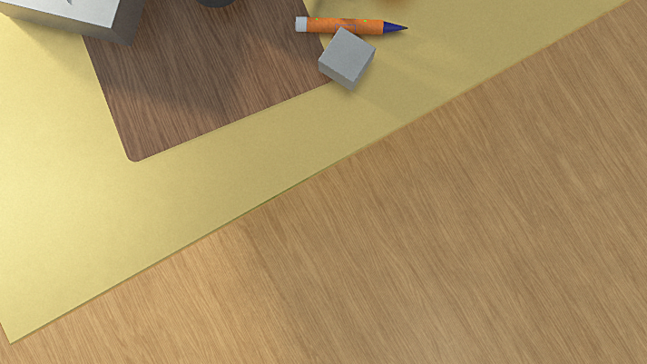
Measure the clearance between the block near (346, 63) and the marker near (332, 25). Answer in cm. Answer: about 0.5 cm
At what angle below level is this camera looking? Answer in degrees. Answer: about 86°
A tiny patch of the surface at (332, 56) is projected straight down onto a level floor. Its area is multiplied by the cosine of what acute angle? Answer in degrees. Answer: about 0°
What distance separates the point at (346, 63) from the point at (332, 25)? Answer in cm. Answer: about 6.7 cm
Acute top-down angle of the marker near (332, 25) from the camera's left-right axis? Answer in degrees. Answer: about 2°
